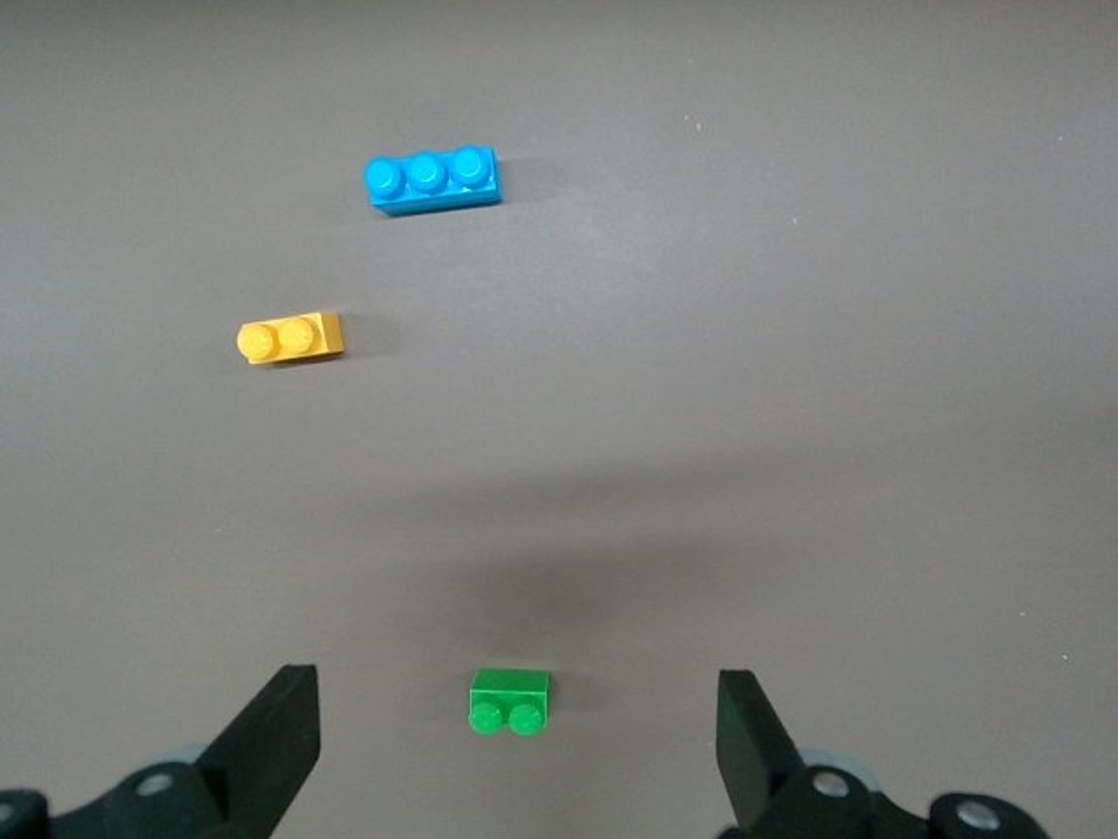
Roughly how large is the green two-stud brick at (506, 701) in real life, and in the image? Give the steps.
True size ≈ 6.1 cm
Edges: (470, 700), (547, 703)
Apparent size = √((547 − 470)² + (703 − 700)²) = 77 px
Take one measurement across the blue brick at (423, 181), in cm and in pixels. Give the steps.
True size ≈ 9.3 cm
Edges: (368, 188), (498, 172)
Apparent size = √((498 − 368)² + (188 − 172)²) = 131 px
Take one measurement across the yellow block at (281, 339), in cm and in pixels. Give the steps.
True size ≈ 7.4 cm
Edges: (238, 347), (339, 330)
Apparent size = √((339 − 238)² + (347 − 330)²) = 102 px
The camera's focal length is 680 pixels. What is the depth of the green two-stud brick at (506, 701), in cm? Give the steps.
Depth = focal length × true size ÷ apparent size = 680 × 6.1 ÷ 77 = 53.9 cm
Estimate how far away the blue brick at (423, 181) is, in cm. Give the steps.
Depth = focal length × true size ÷ apparent size = 680 × 9.3 ÷ 131 = 48.3 cm
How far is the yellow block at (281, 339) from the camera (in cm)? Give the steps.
Depth = focal length × true size ÷ apparent size = 680 × 7.4 ÷ 102 = 49.3 cm
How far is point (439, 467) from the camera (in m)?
0.557
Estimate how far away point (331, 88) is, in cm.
52.0
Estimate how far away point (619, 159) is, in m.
0.521
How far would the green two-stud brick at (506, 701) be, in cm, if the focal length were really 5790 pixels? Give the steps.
Depth = focal length × true size ÷ apparent size = 5790 × 6.1 ÷ 77 = 458.7 cm
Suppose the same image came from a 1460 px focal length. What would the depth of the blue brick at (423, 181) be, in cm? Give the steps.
Depth = focal length × true size ÷ apparent size = 1460 × 9.3 ÷ 131 = 103.6 cm
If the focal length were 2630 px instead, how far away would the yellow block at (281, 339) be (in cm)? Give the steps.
Depth = focal length × true size ÷ apparent size = 2630 × 7.4 ÷ 102 = 190.8 cm
